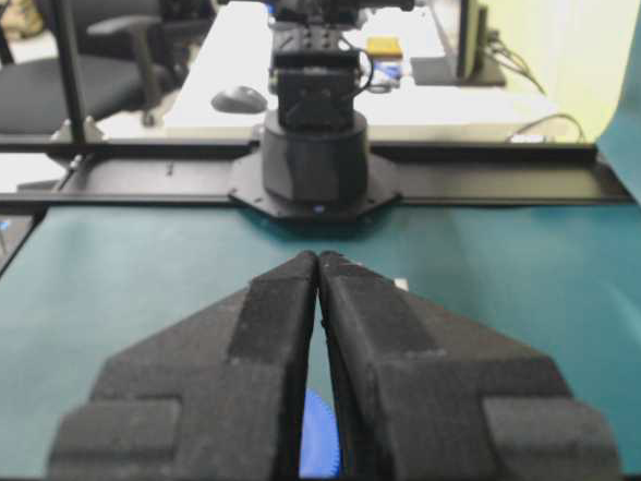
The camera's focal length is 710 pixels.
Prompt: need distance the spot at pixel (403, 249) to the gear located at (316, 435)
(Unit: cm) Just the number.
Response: 29.6

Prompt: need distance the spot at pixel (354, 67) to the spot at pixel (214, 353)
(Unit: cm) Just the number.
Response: 63.7

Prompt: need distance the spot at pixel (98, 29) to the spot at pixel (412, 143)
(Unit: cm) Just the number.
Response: 114.6

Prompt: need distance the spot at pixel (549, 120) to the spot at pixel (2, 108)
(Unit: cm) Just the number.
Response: 138.2

